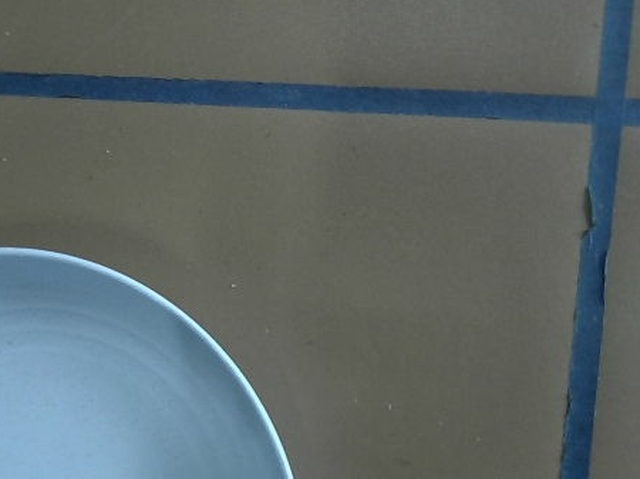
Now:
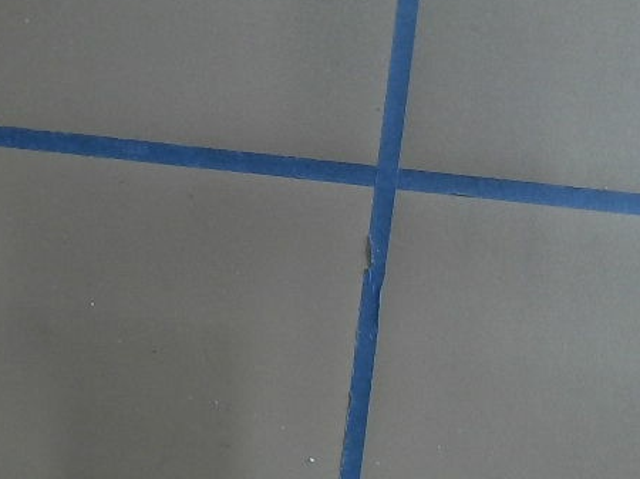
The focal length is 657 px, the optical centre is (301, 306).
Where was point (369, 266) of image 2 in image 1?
[589, 227]
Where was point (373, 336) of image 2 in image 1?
[598, 318]
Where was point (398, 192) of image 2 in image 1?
[626, 129]
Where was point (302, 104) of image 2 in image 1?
[494, 25]
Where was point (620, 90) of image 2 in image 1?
out of view
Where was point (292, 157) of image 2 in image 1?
[483, 91]
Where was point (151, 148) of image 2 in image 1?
[304, 92]
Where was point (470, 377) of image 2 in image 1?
out of view
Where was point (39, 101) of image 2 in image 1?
[169, 45]
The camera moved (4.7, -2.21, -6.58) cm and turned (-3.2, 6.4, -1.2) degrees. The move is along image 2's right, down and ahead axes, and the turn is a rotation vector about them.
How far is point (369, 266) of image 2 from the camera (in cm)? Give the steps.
Match in image 1: (589, 227)
Lens distortion: small
Corrected for the turn = (589, 227) rotated by (3.2, -6.4, 1.2) degrees = (509, 199)
Parallax in x = 509 - 369 = 140 px
Pixels from centre = 509 - 301 = 208 px
Depth = (focal length · move right - pixels from centre · move ahead) / parallax = (657 · 4.7 - 208 · (-6.58)) / 140 = (3087.9 - (-1368.64)) / 140 = 4456.54 / 140 = 31.8 cm
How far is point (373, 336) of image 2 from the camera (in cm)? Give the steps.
Match in image 1: (598, 318)
Lens distortion: small
Corrected for the turn = (598, 318) rotated by (3.2, -6.4, 1.2) degrees = (514, 287)
Parallax in x = 514 - 373 = 141 px
Pixels from centre = 514 - 301 = 213 px
Depth = (focal length · move right - pixels from centre · move ahead) / parallax = (657 · 4.7 - 213 · (-6.58)) / 141 = (3087.9 - (-1401.54)) / 141 = 4489.44 / 141 = 31.8 cm
